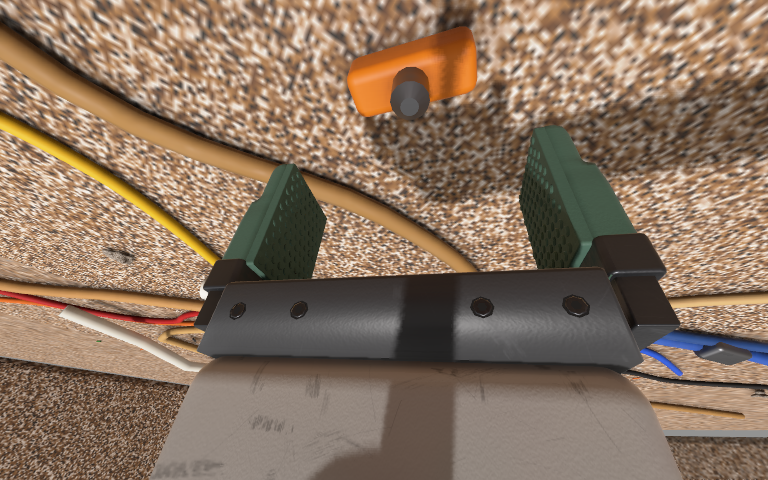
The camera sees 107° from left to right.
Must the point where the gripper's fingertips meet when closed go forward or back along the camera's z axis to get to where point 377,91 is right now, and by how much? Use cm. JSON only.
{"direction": "forward", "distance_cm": 7.5}

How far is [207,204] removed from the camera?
373 millimetres

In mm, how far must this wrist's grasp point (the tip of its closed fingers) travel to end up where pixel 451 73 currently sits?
109

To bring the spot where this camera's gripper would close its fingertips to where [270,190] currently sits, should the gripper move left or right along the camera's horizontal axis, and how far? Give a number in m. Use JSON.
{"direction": "left", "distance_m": 0.057}

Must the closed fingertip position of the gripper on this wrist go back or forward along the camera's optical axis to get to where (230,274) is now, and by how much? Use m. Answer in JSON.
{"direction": "back", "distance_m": 0.038}

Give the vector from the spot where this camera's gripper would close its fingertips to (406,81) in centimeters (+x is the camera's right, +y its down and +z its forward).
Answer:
(0.2, -7.2, 4.8)

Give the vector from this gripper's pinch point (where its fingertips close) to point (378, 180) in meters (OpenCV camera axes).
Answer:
(-0.018, -0.040, 0.188)

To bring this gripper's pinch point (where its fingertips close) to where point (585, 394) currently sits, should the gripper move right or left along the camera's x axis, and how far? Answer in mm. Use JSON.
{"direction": "right", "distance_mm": 22}

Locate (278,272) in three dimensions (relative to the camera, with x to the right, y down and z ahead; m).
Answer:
(-0.040, 0.012, 0.107)

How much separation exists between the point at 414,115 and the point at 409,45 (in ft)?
0.173

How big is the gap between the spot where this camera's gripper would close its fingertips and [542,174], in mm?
53

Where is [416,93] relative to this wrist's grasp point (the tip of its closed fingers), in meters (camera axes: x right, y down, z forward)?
(0.009, -0.065, 0.049)

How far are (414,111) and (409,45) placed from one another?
0.053 meters

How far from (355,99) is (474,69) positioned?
0.084 meters

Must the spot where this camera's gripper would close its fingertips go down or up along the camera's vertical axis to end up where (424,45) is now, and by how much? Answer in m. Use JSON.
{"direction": "up", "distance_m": 0.103}

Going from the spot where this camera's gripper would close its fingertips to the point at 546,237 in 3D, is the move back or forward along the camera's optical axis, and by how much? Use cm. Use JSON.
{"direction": "back", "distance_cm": 3.1}

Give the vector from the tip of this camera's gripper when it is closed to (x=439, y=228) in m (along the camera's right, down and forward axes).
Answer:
(0.061, 0.011, 0.247)

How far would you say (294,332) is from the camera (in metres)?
0.067

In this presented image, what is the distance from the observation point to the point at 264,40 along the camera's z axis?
21.4 cm

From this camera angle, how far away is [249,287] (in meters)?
0.079
